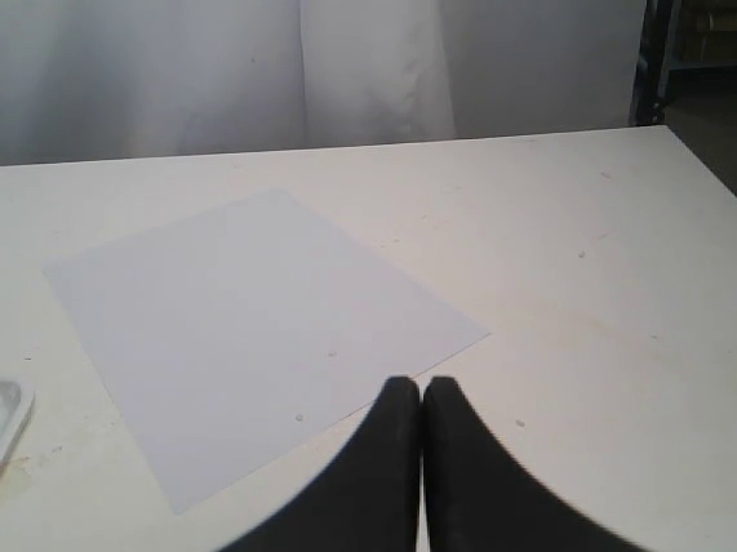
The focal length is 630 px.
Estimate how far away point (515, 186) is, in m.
0.58
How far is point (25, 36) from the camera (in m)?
0.67
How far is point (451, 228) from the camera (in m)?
0.52
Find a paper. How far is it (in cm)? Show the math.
Pixel: (239, 325)
Opposite edges: (110, 392), (367, 249)
Size in pixels = sqrt((367 - 110)**2 + (392 - 249)**2) = 294 px
Actual size ~ 20.6 cm
Distance from the camera = focal length * actual size / size in pixels = 630 * 20.6 / 294 = 44.1 cm
